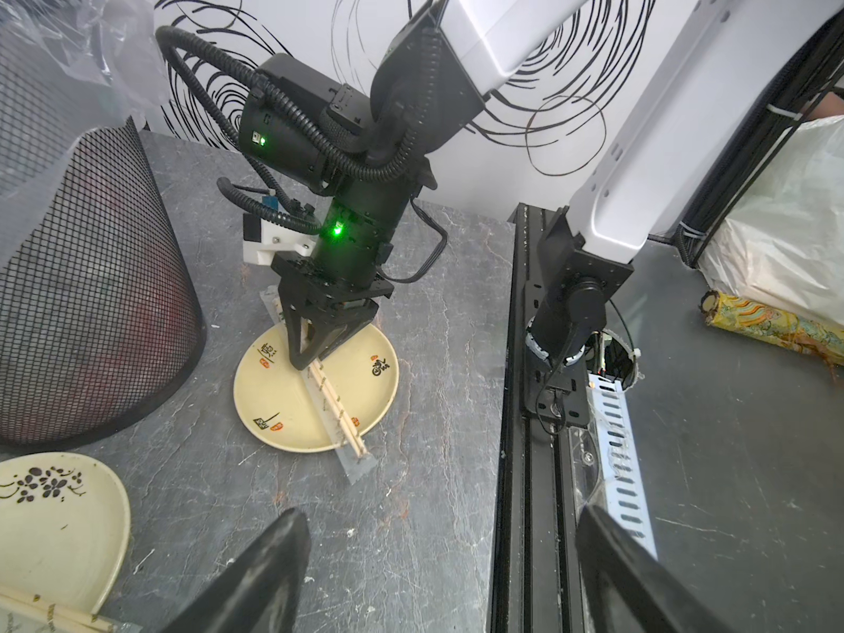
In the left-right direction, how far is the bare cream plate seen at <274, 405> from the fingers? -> Left 6.2 in
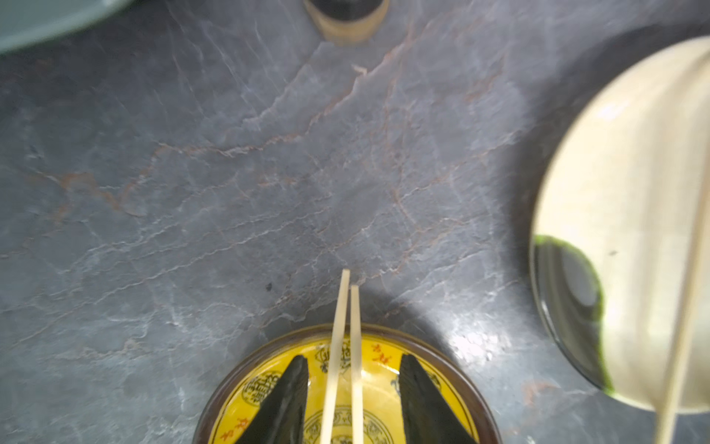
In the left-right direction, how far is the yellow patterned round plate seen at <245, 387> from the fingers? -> Left 2.0 in
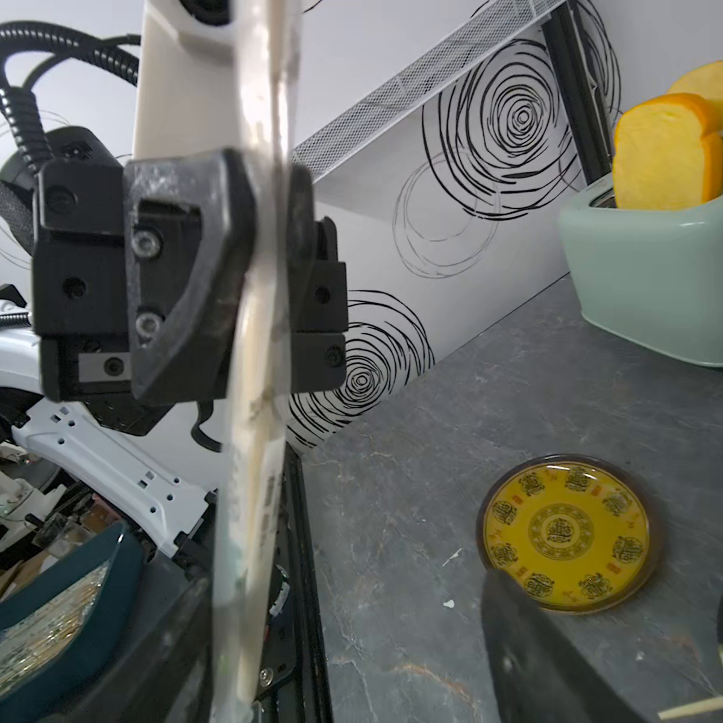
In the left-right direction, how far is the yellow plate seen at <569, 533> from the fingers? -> Right 7.7 in
